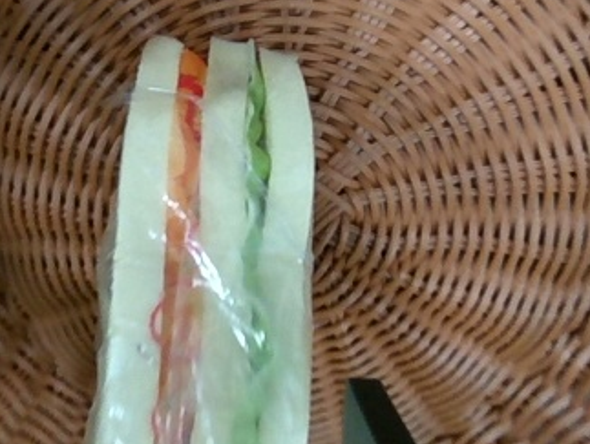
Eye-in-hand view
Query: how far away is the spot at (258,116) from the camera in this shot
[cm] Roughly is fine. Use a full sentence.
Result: The depth of the spot at (258,116) is 19 cm.
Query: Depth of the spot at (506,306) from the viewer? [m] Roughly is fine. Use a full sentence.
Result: Relative to the camera, the spot at (506,306) sits at a depth of 0.26 m.
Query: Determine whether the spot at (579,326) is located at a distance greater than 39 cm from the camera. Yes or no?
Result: no
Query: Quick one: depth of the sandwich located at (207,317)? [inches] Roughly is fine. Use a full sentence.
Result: Looking through the camera, the sandwich located at (207,317) is about 7 in away.
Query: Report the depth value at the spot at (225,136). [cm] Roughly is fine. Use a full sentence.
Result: From where the picture was taken, the spot at (225,136) is about 18 cm away.
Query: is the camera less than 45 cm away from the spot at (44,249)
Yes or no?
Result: yes
